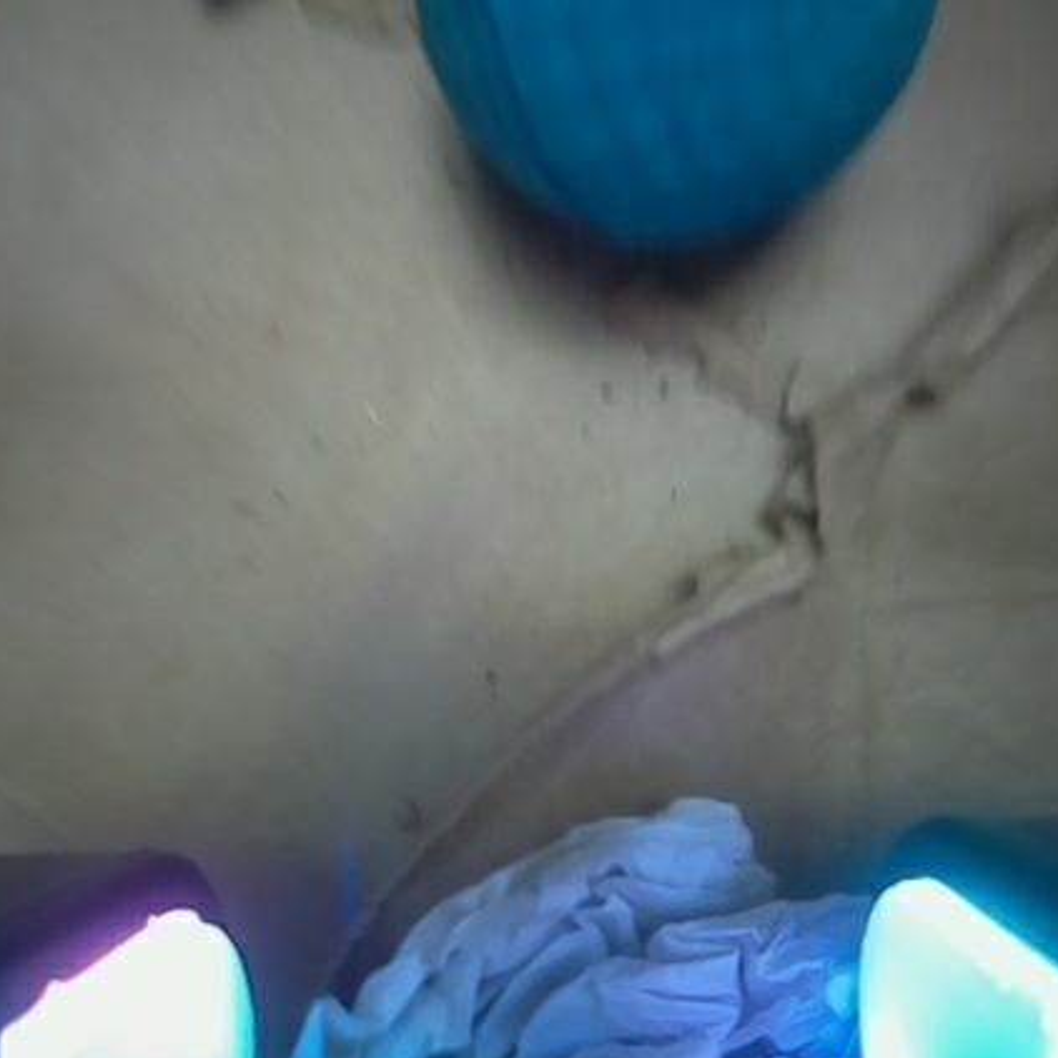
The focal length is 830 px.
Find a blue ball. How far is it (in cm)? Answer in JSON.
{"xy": [663, 124], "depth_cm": 5.5}
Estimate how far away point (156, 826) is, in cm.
9.4
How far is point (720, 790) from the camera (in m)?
0.090
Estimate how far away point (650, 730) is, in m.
0.089
